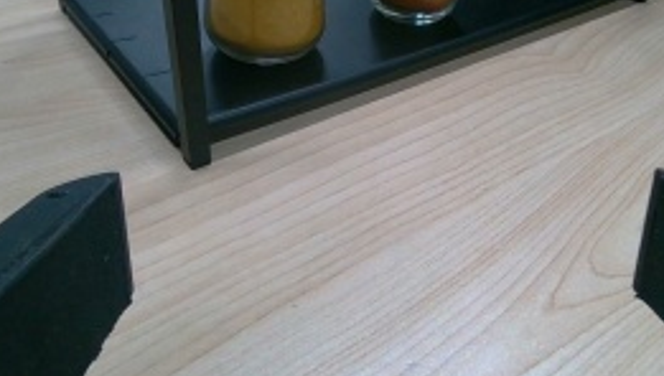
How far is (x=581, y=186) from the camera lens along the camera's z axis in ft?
0.993

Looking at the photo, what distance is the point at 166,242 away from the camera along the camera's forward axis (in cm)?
25.6

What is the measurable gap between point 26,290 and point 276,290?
0.575 feet

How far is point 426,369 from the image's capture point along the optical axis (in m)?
0.215

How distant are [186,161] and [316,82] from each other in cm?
10.1

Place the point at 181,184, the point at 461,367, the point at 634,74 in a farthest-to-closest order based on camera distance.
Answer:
the point at 634,74
the point at 181,184
the point at 461,367

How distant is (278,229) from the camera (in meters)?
0.267

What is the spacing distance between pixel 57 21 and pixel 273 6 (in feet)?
0.661

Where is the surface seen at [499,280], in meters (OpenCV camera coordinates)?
(0.075, 0.041, 0.251)

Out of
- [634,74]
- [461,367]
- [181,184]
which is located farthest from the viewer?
[634,74]

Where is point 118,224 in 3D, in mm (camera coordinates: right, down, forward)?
(-35, 6, 90)

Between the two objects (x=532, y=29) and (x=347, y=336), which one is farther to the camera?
(x=532, y=29)

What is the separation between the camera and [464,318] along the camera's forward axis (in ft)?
0.768

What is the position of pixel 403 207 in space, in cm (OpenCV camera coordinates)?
(3.6, 0.9, 28.4)

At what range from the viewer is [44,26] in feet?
1.351

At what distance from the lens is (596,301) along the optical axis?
9.64 inches

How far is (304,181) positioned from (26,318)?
229 mm

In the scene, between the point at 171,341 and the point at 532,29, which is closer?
the point at 171,341

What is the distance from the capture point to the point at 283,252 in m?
0.256

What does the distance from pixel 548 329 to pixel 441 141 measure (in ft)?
0.434

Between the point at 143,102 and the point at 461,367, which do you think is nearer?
the point at 461,367

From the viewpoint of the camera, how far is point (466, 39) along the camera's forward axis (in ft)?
1.327

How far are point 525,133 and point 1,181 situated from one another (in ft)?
0.973
